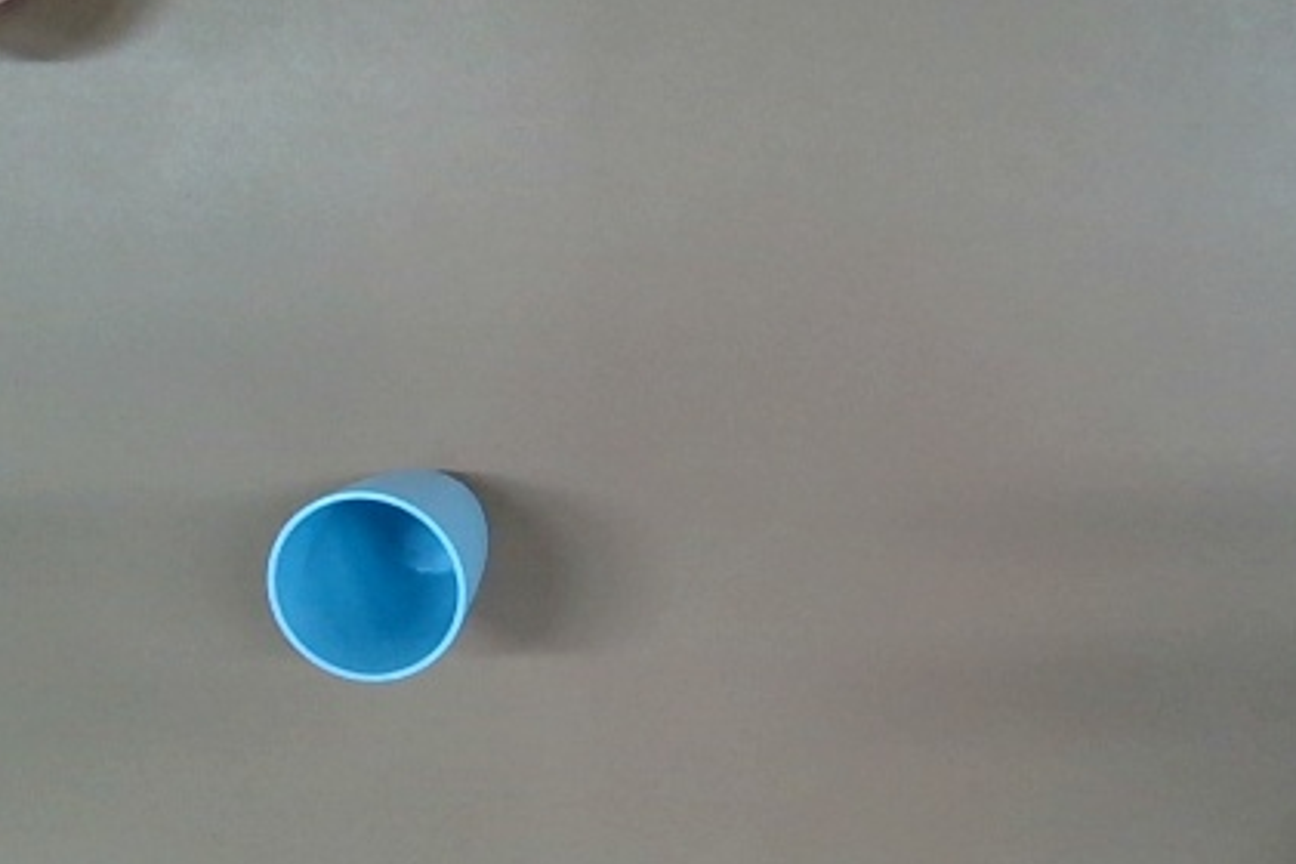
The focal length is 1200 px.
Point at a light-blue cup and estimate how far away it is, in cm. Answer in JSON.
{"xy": [378, 566], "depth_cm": 55.3}
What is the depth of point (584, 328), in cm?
55.3
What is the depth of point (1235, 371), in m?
0.56
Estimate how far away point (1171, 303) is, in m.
0.55
